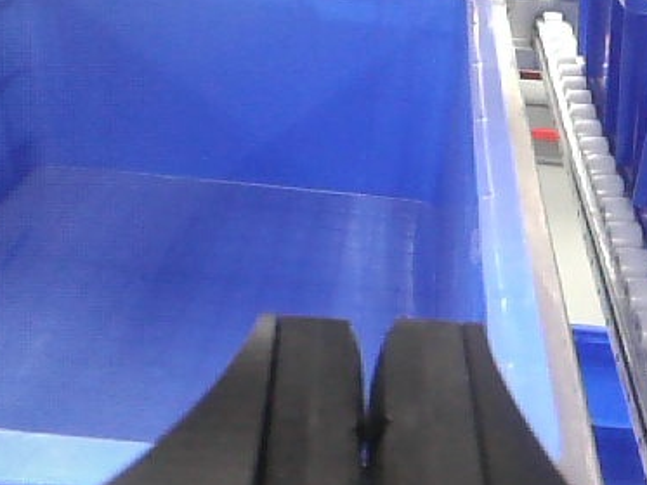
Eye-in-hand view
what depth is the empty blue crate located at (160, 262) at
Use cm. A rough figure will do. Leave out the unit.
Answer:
55
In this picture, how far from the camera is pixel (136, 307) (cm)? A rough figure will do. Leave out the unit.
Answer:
51
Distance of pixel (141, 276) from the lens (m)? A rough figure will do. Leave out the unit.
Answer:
0.53
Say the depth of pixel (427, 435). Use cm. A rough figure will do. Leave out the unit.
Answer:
9
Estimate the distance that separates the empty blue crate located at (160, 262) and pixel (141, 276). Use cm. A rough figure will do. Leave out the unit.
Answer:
2
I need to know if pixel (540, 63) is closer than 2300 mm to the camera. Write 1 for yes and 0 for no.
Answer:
1
